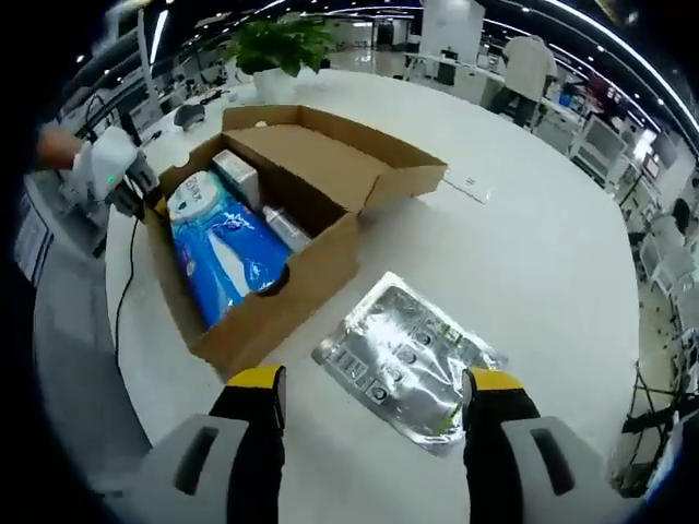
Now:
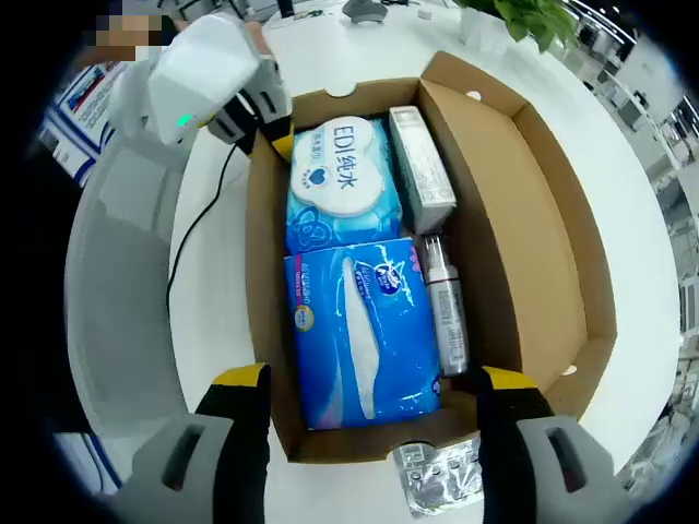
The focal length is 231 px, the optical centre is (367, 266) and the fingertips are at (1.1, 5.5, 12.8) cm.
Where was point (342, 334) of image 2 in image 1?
[215, 262]
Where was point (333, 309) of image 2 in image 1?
[206, 253]
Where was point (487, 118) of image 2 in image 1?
[275, 130]
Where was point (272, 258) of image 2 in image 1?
[171, 261]
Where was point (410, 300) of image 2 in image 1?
[250, 227]
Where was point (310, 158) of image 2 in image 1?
[177, 201]
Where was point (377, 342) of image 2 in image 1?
[237, 255]
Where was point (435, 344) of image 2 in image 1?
[285, 246]
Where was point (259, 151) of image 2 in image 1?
[148, 216]
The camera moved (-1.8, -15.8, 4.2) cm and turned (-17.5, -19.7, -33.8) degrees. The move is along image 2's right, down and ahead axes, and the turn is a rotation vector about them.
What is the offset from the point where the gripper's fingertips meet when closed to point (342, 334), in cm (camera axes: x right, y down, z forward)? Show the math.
Match in image 1: (215, 262)
Lens distortion: too large to triangulate
Depth by eye ≈ 14.3 cm
Right of the camera = (x - centre x) * depth / focal length = (342 - 367) * 14.3 / 231 = -1.5 cm
Down from the camera = (y - centre y) * depth / focal length = (334 - 266) * 14.3 / 231 = 4.2 cm
From the fingertips = (right, down, depth) - fingertips = (-1.5, 4.2, 14.3) - (1.1, 5.5, 12.8) = (-2.6, -1.3, 1.5) cm
Would closing now pinch that exact spot? no
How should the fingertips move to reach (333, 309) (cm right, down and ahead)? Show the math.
Match in image 1: (206, 253)
Lens distortion: too large to triangulate
Depth by eye ≈ 14.7 cm
Right of the camera = (x - centre x) * depth / focal length = (333 - 367) * 14.7 / 231 = -2.2 cm
Down from the camera = (y - centre y) * depth / focal length = (309 - 266) * 14.7 / 231 = 2.7 cm
From the fingertips = (right, down, depth) - fingertips = (-2.2, 2.7, 14.7) - (1.1, 5.5, 12.8) = (-3.3, -2.8, 1.9) cm
Would closing now pinch that exact spot? no
